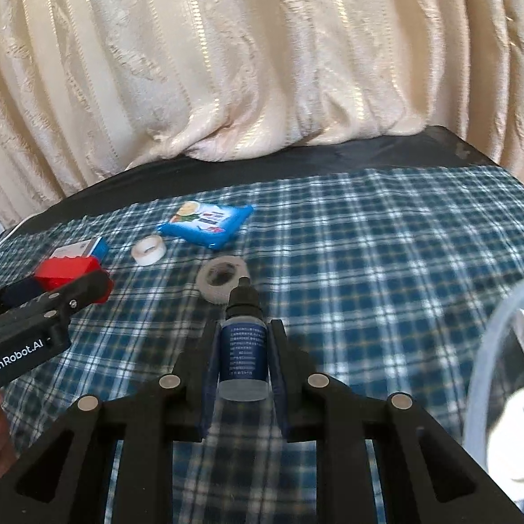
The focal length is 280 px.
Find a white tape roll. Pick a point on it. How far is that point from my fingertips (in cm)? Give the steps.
Where the fingertips would meet: at (248, 333), depth ≈ 12.9 cm
White tape roll: at (221, 274), depth ≈ 23.2 cm
Forward = object depth − fingertip depth = 23.2 − 12.9 = 10.3 cm
Right of the fingertips ≈ -2.2 cm
Down from the fingertips ≈ -2.2 cm
Total distance = √(forward² + right² + down²) = √(10.3² + (-2.2)² + (-2.2)²) = 10.8 cm
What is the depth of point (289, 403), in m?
0.07
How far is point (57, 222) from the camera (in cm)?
46.5
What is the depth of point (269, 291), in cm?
21.5
